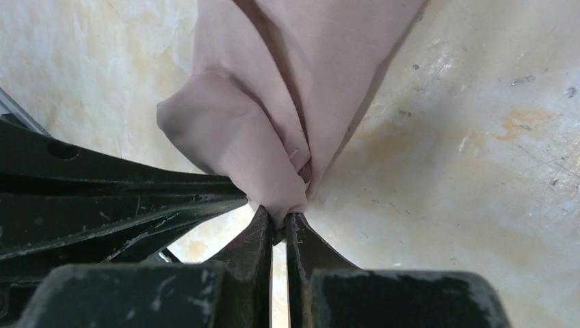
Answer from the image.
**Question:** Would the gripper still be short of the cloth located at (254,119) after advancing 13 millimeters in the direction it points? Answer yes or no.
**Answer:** yes

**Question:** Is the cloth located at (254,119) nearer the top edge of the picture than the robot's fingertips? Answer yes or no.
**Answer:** Yes.

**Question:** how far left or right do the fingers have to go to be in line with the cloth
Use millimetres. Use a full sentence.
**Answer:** Taken left-right from the claw, the cloth is located 12 millimeters left.

